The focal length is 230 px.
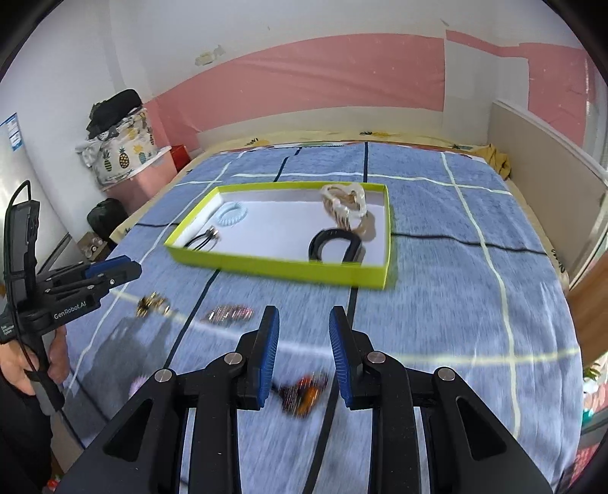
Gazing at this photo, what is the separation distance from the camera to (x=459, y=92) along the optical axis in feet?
2.71

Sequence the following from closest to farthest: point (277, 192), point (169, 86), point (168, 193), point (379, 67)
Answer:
point (277, 192)
point (168, 193)
point (379, 67)
point (169, 86)

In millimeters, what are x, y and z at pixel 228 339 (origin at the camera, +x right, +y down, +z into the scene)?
(-71, 80, 206)

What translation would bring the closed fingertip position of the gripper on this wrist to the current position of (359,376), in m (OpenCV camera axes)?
(0.019, 0.005, -0.058)

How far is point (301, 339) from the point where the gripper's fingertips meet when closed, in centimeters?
7.8

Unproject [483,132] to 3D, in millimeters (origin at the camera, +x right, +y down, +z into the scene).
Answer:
(1064, -717, 916)

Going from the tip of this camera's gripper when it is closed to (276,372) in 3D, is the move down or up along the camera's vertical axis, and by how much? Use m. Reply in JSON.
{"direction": "down", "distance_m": 0.062}

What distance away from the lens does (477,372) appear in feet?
0.46

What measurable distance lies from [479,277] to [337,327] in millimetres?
207

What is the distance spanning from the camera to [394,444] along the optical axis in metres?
0.04

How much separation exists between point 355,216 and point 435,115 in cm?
127.4

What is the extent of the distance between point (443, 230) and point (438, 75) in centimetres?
122.4

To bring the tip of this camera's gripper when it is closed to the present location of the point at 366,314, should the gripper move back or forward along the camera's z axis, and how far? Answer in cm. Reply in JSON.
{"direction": "forward", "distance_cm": 7.5}

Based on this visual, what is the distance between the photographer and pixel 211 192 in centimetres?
36.3

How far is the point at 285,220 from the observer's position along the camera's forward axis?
321 mm

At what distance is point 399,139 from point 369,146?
90.8cm

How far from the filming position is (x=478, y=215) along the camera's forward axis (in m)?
0.27

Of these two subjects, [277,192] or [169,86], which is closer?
[277,192]

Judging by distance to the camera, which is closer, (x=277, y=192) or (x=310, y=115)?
(x=277, y=192)

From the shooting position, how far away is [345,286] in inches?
9.07

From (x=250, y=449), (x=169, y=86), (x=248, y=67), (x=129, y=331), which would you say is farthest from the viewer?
(x=169, y=86)

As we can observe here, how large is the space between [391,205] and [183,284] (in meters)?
0.30

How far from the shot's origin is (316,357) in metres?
0.18

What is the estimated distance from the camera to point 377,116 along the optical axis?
1.14 metres

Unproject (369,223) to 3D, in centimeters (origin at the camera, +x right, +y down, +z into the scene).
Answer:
(8.6, -4.0, 29.1)

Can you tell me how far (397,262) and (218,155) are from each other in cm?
58.2

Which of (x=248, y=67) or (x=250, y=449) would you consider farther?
(x=248, y=67)
